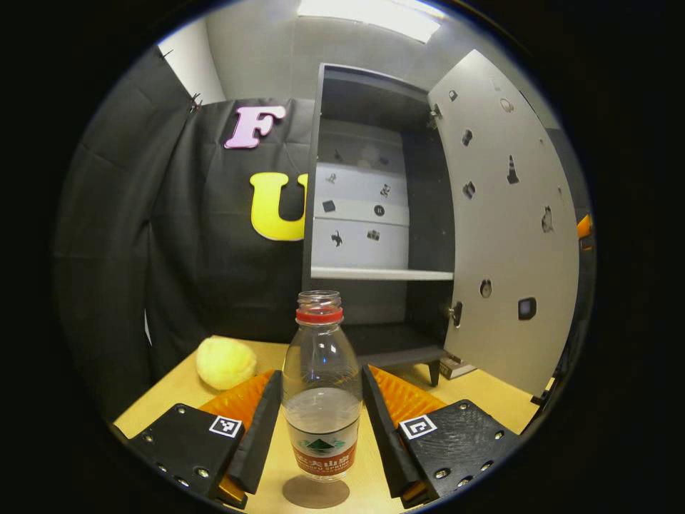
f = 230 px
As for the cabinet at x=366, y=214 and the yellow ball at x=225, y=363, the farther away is the cabinet.
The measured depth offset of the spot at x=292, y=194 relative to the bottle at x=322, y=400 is 74.9 cm.
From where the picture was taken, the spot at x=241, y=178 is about 83.5 cm away.
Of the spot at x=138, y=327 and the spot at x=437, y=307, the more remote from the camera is the spot at x=138, y=327.
